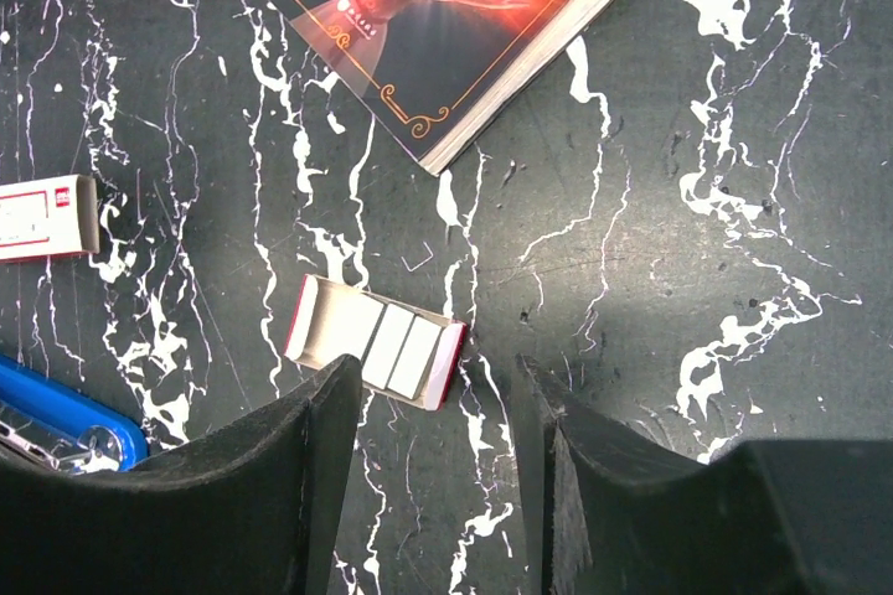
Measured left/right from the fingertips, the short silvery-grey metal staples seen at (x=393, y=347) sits 0.8in left.
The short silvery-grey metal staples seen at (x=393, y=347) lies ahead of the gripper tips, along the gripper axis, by 2.0in.
